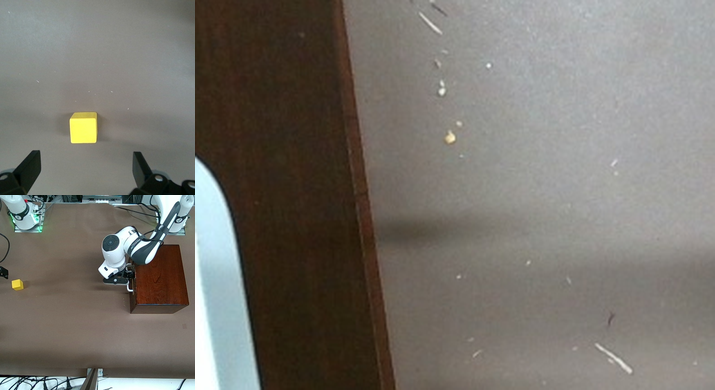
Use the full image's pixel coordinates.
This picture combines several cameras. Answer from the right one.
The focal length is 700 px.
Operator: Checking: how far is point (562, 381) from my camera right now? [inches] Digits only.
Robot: 10.3
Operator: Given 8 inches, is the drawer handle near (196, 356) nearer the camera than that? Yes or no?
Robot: Yes
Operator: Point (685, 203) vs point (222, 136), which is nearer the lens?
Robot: point (222, 136)
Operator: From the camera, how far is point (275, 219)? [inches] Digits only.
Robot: 8.4
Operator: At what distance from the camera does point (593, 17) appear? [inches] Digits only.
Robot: 9.7
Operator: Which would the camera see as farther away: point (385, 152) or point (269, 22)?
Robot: point (385, 152)
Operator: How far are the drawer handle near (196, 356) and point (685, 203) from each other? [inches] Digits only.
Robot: 7.0
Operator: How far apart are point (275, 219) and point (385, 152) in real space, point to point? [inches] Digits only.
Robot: 2.8
